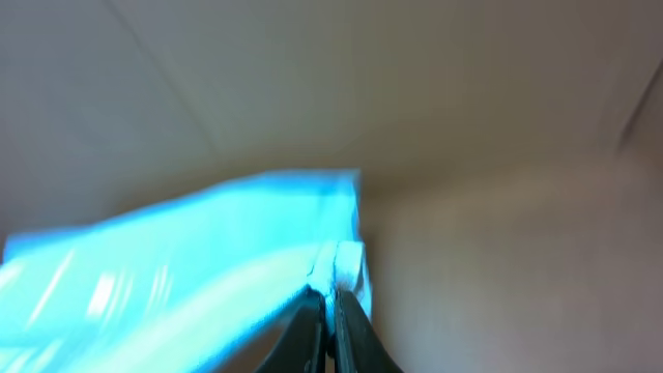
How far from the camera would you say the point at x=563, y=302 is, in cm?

47.7 cm

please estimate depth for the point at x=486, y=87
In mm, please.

471 mm

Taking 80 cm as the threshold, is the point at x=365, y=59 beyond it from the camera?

no

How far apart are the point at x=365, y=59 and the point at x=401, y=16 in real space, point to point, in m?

0.065 m

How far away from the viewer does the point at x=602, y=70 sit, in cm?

46.6 cm

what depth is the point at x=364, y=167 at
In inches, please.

22.7 in

